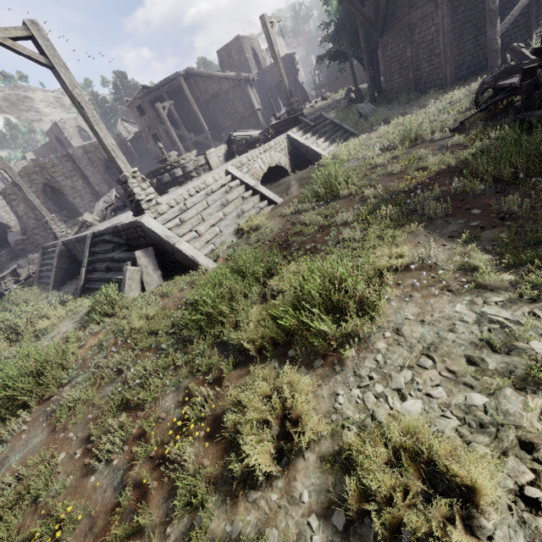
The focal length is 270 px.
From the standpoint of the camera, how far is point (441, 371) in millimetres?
2424

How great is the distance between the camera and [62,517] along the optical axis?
8.32 ft

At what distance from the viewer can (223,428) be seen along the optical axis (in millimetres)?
2834

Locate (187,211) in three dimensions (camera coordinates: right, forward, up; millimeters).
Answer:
(-2465, 8008, 1764)

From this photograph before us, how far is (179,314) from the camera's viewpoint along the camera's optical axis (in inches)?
206

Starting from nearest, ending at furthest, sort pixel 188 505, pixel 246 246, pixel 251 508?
1. pixel 251 508
2. pixel 188 505
3. pixel 246 246

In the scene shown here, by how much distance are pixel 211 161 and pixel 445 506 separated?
13.1m

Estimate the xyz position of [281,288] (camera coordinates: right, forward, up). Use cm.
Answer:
(18, 460, -29)

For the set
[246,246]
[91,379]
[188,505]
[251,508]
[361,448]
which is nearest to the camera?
[361,448]

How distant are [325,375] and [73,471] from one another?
306cm

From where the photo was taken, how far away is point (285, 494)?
2.12 metres

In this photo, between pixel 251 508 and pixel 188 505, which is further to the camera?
pixel 188 505

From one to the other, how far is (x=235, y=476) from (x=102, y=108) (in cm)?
9604

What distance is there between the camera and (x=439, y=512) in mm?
1651

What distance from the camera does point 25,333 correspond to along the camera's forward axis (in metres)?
7.70

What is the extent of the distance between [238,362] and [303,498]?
1735 mm

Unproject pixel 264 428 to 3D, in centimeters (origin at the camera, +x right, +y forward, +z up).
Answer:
(-6, 245, -143)

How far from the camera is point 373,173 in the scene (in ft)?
25.1

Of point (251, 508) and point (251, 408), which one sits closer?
point (251, 508)

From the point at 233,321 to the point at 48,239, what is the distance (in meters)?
30.9

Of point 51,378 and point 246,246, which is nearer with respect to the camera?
point 51,378

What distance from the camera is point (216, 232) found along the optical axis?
7812 millimetres

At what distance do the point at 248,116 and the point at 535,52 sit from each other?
26.7 m
